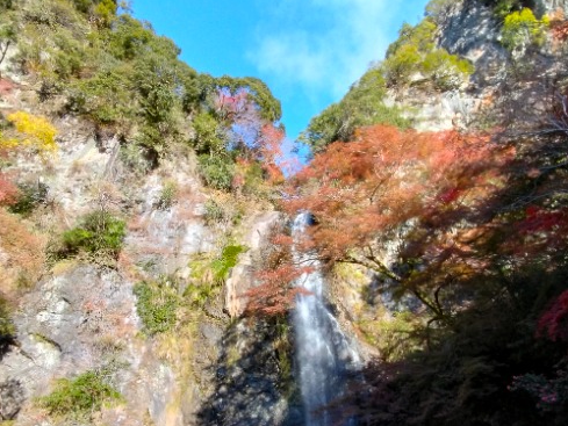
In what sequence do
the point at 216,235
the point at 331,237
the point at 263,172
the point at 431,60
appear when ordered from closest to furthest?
the point at 331,237 < the point at 216,235 < the point at 263,172 < the point at 431,60

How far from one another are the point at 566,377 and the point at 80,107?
63.5 feet

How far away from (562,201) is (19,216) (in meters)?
16.4

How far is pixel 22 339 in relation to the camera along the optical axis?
13293 millimetres

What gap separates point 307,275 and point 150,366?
557 centimetres

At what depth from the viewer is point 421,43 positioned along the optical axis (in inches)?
1223

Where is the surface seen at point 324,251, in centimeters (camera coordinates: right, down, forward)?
(101, 98, 1165)

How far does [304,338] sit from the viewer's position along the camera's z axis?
1382 centimetres

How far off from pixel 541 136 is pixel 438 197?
101 inches

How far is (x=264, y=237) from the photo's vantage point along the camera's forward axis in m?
16.9

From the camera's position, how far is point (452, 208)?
33.0 ft

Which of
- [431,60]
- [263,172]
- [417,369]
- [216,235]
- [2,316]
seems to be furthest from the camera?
[431,60]

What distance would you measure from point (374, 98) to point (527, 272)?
1617cm

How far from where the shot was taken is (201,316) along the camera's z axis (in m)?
14.7

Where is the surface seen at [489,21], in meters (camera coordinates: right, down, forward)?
(12.27, -11.31, 29.48)

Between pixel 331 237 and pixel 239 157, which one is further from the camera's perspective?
pixel 239 157

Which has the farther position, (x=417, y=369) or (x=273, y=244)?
(x=273, y=244)

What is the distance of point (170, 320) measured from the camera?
14797 millimetres

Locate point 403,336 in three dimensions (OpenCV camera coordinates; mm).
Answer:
(3523, 3652, 13594)

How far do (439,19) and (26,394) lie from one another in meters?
33.7

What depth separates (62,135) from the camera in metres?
19.4

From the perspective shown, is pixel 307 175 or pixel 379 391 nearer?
pixel 379 391

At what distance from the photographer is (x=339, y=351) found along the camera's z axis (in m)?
13.5
